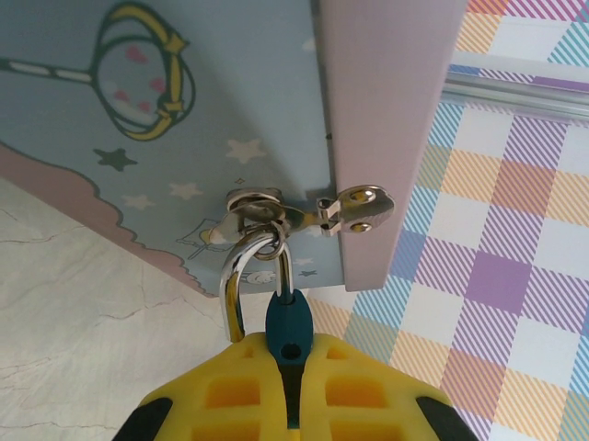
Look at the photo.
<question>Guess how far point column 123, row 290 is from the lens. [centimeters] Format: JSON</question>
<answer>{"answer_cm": 18.3}</answer>
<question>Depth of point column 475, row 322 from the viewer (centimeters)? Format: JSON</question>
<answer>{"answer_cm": 60.7}</answer>
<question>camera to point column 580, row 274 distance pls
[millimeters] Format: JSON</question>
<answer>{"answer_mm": 585}</answer>
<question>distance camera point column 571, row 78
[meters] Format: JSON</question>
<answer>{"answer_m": 0.595}</answer>
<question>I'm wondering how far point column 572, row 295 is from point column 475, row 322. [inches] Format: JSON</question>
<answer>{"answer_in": 6.2}</answer>
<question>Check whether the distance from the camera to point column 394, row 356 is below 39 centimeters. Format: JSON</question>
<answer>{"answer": false}</answer>
